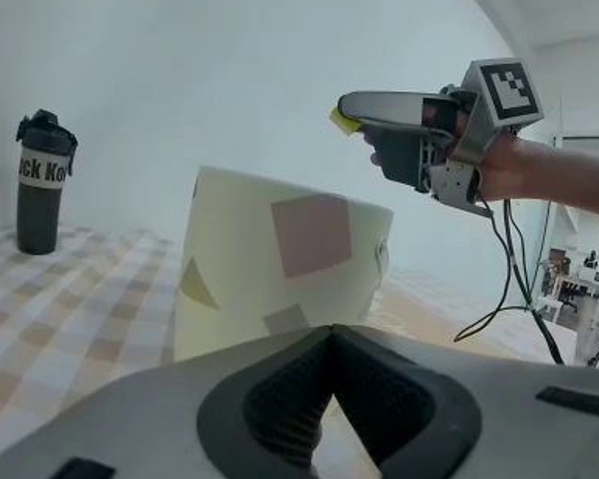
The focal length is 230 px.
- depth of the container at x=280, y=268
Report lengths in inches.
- about 5.6 in
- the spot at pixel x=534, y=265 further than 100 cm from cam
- yes
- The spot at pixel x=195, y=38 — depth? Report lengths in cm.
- about 44.3 cm
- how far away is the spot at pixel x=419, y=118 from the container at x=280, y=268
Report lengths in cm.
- about 16.8 cm
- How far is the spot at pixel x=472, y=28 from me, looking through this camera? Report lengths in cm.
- about 76.5 cm
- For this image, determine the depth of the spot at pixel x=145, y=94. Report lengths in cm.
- about 44.7 cm
